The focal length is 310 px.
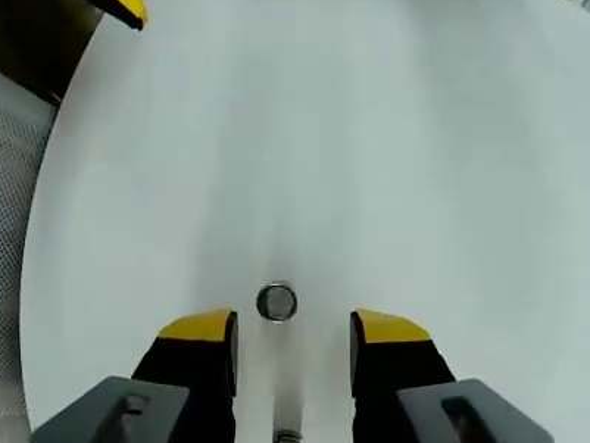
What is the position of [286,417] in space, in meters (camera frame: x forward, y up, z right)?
(0.153, -0.113, -0.004)

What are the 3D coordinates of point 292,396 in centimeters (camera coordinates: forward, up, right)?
(15.6, -10.0, -0.1)

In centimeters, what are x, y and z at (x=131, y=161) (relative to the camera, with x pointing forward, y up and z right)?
(18.0, 3.7, -10.7)

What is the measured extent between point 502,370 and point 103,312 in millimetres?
259

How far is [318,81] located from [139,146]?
13.0 centimetres

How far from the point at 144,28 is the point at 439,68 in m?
0.25

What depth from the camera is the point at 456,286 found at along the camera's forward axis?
17.2 cm

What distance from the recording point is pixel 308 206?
179 millimetres

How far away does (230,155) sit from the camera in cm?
18.3

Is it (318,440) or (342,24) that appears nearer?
(318,440)

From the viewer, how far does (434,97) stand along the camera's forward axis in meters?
0.20

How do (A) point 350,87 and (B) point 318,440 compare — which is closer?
(B) point 318,440

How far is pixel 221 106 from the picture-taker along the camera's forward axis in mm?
190

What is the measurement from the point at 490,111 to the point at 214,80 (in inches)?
8.37

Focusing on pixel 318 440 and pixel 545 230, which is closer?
pixel 318 440

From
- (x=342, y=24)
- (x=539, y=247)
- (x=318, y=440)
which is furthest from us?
(x=342, y=24)

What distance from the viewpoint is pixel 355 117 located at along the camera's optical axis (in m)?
0.19

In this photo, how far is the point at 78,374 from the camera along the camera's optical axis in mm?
150

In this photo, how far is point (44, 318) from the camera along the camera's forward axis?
0.15 m

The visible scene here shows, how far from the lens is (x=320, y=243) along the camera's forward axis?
0.573ft

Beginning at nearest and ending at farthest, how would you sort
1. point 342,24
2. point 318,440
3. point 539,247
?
point 318,440
point 539,247
point 342,24

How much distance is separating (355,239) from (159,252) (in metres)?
0.11

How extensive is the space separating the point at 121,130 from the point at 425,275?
21.9 cm
